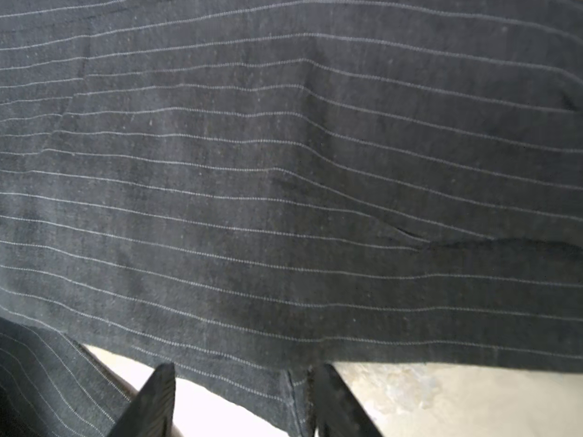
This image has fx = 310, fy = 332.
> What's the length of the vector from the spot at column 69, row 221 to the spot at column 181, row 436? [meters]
approx. 0.12 meters
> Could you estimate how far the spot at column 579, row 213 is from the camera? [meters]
approx. 0.13 meters
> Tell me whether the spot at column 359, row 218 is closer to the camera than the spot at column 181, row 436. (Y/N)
Y
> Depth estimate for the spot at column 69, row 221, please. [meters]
approx. 0.14 meters
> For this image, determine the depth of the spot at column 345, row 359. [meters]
approx. 0.13 meters
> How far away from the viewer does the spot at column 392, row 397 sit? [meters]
approx. 0.14 meters
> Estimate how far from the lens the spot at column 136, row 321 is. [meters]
approx. 0.13 meters
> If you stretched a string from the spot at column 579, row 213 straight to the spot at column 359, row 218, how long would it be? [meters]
approx. 0.07 meters
